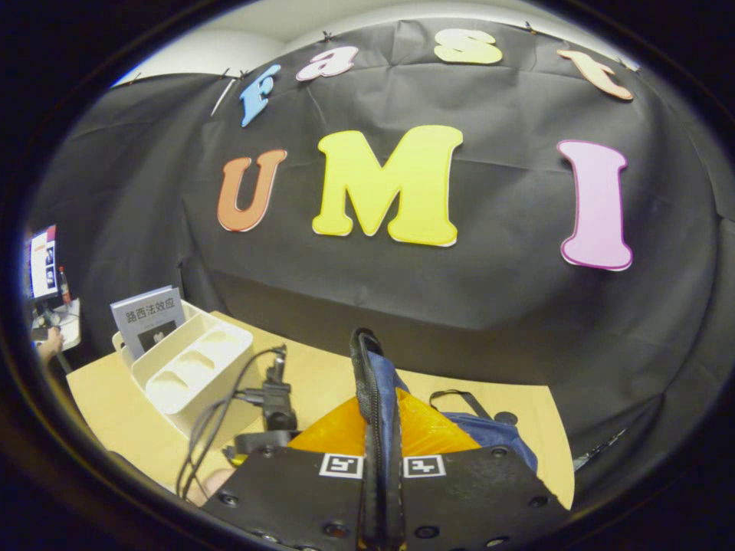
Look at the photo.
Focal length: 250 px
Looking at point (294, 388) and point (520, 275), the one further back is point (294, 388).
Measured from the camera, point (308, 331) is 67.3 cm away.
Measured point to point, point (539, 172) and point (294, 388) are 75.7 cm apart.
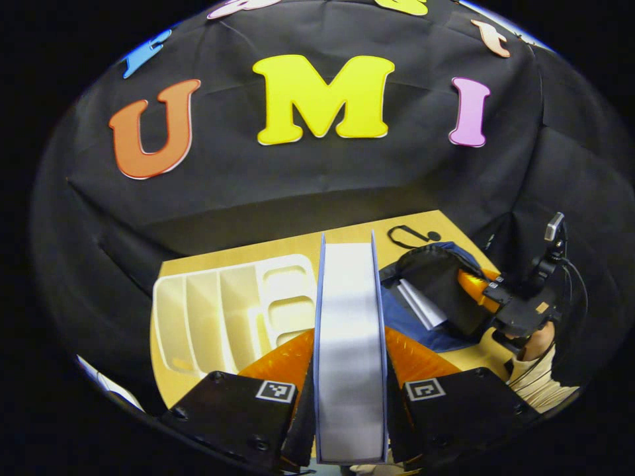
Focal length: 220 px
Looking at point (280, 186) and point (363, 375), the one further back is point (280, 186).
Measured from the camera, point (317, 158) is 54.7 cm away.
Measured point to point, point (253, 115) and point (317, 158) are 22.6 cm apart.
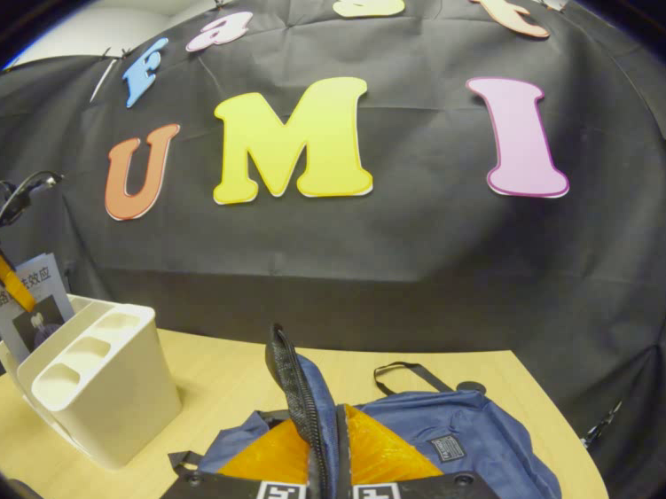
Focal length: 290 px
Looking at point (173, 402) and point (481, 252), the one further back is point (481, 252).
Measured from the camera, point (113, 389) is 22.2 cm away.
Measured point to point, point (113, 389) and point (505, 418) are 49.1 cm apart.
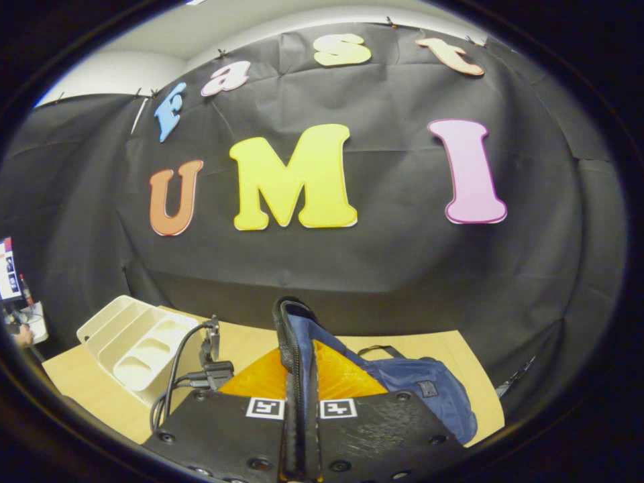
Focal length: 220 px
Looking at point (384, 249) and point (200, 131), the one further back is point (200, 131).
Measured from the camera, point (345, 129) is 48.2 cm away.
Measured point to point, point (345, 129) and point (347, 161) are 10.4 cm apart.
